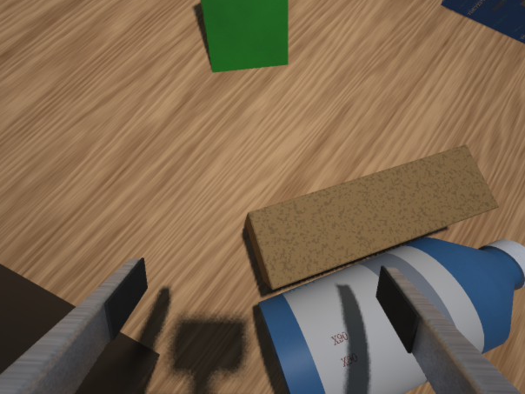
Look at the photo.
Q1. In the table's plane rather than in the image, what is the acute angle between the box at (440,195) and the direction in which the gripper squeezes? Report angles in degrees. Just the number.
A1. 20

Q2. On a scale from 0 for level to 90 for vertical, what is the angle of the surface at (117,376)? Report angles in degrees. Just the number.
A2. 90

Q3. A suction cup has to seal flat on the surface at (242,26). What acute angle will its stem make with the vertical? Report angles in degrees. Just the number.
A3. 47

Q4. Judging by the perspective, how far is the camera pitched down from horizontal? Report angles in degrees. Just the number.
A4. 77

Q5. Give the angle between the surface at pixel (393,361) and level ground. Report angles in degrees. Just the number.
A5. 8

